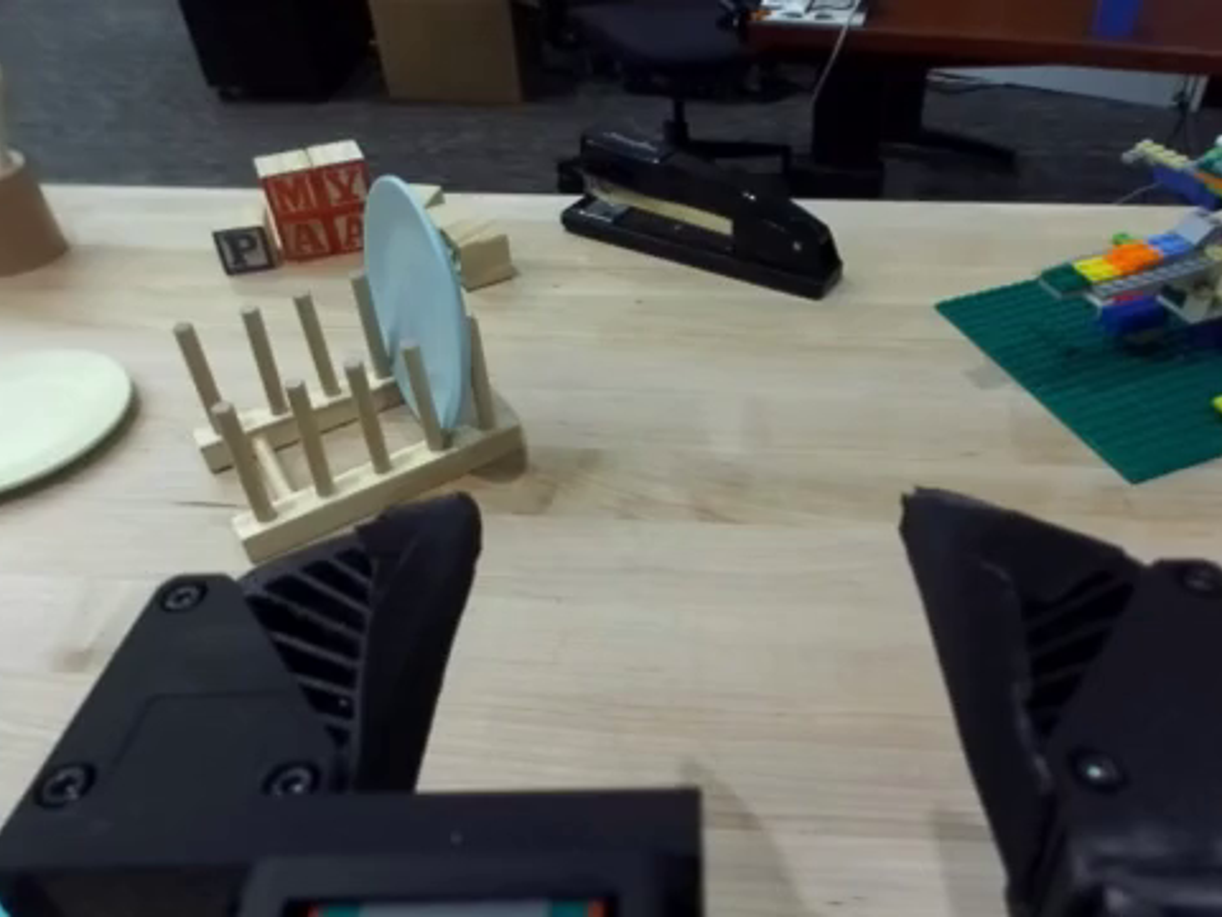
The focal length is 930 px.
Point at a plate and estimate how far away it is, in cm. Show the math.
Position in the image: (411, 271)
Edge pixels: (387, 175), (450, 428)
Span in the image = √((450 − 387)² + (428 − 175)²) = 261 px
Real span ≈ 10.9 cm
Depth = focal length × real span / span in the image = 930 × 10.9 / 261 = 38.8 cm
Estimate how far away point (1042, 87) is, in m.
3.180
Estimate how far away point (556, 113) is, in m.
2.998
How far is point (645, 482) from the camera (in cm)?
42.1
